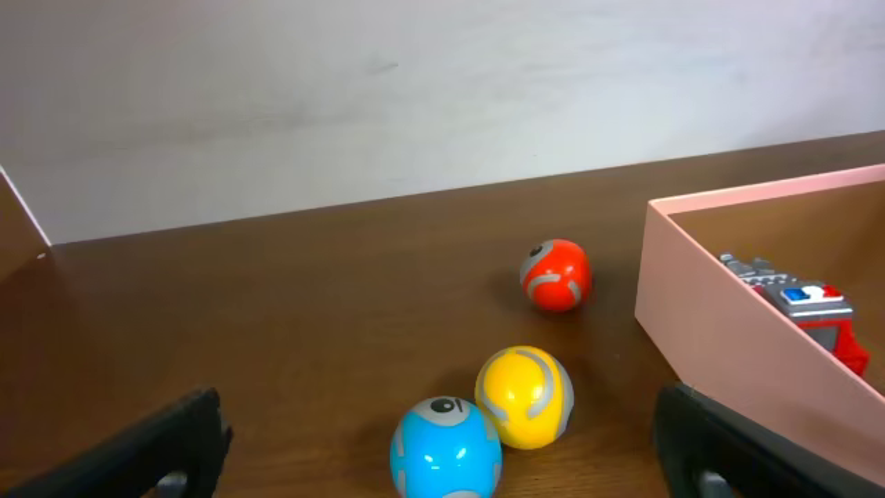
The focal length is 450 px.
[request] After giving the photo a quarter turn to the left, is the gripper above or below the yellow ball at (523, 393)?
A: below
B: above
[reply] A
[request] Which side of the photo, bottom or top, should a crop start from so that the red ball at (555, 271) disappears before the yellow ball at (523, 393)?
A: top
B: bottom
[reply] A
[request] Reading the camera's view from left to right, is the gripper reached after the yellow ball at (523, 393)?
A: no
B: yes
[reply] A
